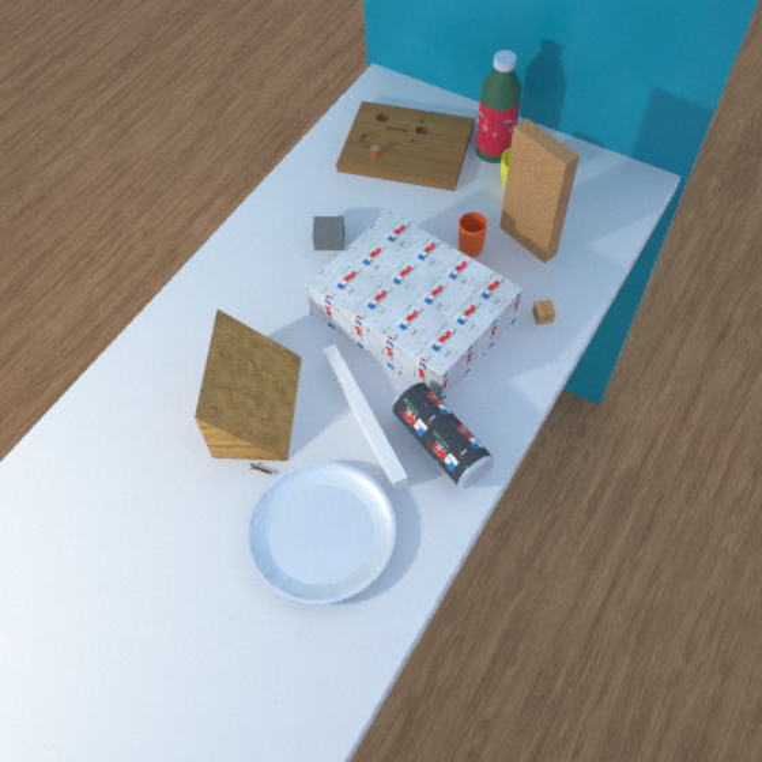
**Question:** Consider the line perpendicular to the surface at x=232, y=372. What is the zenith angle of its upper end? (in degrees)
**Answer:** 47

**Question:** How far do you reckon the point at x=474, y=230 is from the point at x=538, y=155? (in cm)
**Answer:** 16.4

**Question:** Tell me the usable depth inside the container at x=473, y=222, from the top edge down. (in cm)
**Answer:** 4.9

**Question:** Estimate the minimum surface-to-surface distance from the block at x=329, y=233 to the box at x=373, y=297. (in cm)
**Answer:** 3.9

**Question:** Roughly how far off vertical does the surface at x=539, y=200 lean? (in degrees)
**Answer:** 0

